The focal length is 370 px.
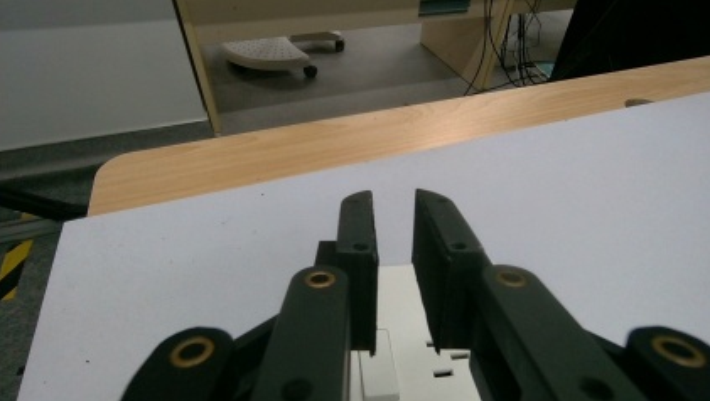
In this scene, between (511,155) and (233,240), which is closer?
(233,240)

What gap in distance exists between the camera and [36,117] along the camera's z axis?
114.4cm

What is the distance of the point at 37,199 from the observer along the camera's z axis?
1005mm

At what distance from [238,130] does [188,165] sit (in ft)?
3.699

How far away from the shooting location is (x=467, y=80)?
66.89 inches

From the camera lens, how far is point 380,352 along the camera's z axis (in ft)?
0.507

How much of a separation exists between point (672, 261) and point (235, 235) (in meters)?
0.274

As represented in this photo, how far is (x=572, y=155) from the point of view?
303 mm

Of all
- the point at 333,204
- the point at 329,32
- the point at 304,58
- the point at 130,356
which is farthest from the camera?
the point at 329,32

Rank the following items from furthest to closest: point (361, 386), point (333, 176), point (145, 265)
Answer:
1. point (333, 176)
2. point (145, 265)
3. point (361, 386)

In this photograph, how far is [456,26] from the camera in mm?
1682

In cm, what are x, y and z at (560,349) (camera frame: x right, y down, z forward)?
(3.0, 2.2, 5.3)

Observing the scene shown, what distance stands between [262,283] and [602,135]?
12.52 inches

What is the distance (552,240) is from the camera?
0.237 m

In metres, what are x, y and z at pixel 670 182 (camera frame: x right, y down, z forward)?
(0.246, -0.014, 0.282)

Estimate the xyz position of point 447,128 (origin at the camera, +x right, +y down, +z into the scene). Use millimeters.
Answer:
(92, -71, 362)

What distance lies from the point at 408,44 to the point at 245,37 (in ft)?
3.585

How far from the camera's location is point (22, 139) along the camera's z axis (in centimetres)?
117.5

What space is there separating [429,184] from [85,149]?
141.1 centimetres

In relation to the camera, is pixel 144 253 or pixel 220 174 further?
pixel 220 174

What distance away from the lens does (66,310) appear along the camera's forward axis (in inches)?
7.44

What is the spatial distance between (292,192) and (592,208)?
214mm

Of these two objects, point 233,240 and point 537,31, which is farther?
point 537,31
